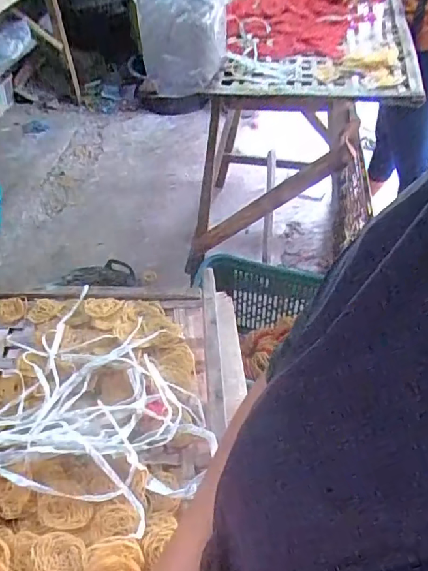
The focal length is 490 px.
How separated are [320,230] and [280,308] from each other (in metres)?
0.62

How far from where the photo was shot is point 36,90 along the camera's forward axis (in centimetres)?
239.1

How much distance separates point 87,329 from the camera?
0.78 metres

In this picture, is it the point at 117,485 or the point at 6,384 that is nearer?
the point at 117,485

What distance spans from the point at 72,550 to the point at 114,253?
1529 millimetres

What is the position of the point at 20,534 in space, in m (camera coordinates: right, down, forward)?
(-0.222, 0.285, 0.526)

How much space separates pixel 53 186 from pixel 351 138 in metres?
1.39

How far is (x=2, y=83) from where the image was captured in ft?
7.23

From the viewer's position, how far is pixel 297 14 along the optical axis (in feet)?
4.00

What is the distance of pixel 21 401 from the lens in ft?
2.18

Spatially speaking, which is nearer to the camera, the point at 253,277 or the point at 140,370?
the point at 140,370

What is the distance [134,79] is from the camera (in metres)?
2.36

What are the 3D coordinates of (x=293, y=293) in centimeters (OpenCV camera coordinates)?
(23.1, 2.6, 144.8)

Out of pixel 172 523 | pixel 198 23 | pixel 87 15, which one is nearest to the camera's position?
pixel 172 523

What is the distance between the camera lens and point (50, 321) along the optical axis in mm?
795

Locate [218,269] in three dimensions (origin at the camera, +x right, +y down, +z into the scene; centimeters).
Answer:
(1.2, -4.5, 144.8)

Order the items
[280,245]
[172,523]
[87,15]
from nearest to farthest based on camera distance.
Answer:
[172,523]
[280,245]
[87,15]

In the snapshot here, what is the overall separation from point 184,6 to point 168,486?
0.80m

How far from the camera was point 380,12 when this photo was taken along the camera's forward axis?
129.1 cm

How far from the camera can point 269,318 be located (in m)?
1.52

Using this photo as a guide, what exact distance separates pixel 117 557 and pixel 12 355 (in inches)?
15.19

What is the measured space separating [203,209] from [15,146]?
1.32 m

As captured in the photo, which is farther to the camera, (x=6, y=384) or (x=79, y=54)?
(x=79, y=54)
